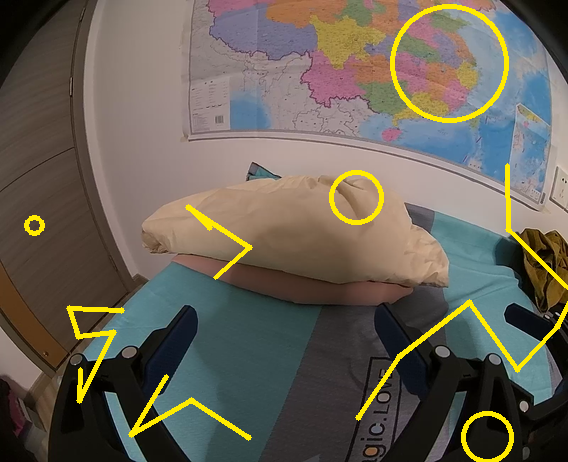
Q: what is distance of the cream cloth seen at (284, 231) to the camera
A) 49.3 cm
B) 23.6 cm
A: B
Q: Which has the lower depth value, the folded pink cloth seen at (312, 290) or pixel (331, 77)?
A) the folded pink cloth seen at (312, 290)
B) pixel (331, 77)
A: A
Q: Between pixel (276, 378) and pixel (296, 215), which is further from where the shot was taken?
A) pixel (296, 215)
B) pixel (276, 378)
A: A
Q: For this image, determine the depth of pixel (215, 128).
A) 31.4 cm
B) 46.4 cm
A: B
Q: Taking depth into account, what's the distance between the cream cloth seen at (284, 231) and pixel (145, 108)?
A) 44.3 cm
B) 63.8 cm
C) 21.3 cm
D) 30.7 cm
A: B
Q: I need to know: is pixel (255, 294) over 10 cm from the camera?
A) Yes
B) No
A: A
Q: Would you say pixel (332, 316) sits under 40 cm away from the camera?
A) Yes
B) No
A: A
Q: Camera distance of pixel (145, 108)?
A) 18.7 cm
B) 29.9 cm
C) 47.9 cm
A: C
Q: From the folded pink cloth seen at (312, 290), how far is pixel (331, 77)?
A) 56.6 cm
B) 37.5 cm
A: B
